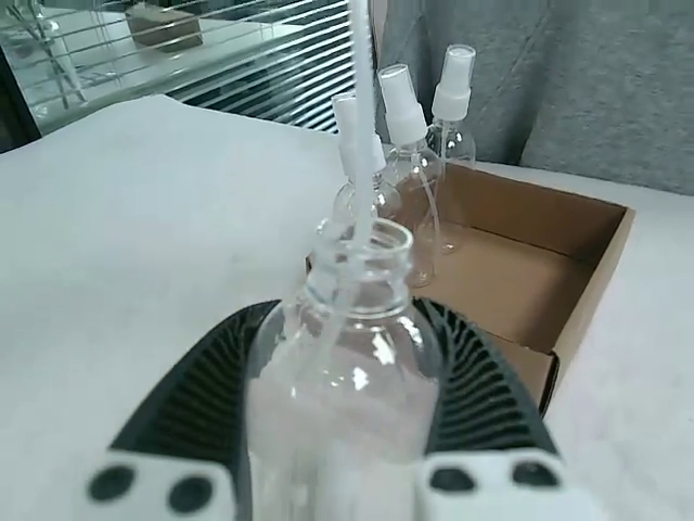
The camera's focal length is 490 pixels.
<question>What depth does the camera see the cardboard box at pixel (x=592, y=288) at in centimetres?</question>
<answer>26.4 cm</answer>
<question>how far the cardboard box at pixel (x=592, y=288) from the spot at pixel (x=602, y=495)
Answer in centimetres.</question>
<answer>10.2 cm</answer>
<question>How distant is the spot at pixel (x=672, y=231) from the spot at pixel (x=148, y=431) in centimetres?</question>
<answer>40.9 cm</answer>
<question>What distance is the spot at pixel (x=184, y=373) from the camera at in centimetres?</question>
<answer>9.7 cm</answer>
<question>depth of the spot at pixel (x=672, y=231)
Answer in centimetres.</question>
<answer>37.8 cm</answer>
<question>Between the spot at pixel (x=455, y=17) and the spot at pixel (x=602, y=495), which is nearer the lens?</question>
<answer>The spot at pixel (x=602, y=495)</answer>
